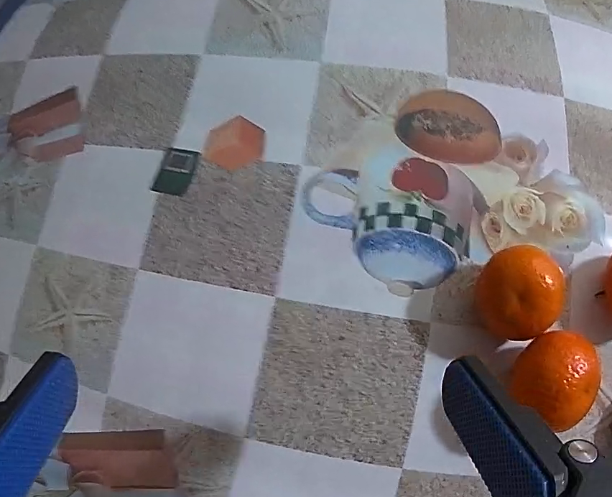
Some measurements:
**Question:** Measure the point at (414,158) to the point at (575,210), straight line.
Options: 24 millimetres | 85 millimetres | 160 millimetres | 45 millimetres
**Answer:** 85 millimetres

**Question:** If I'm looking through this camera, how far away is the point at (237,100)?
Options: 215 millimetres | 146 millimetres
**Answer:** 215 millimetres

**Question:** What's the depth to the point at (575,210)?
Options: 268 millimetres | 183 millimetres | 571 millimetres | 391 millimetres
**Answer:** 183 millimetres

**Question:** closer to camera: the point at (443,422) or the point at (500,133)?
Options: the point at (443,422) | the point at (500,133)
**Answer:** the point at (443,422)

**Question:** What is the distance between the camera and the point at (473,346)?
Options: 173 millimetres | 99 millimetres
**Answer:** 173 millimetres

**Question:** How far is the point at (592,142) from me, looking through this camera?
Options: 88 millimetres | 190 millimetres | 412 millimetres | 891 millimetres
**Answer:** 190 millimetres

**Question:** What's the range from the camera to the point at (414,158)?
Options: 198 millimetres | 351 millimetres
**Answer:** 198 millimetres

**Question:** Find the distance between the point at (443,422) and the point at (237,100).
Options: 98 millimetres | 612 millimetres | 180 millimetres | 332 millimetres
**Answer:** 180 millimetres

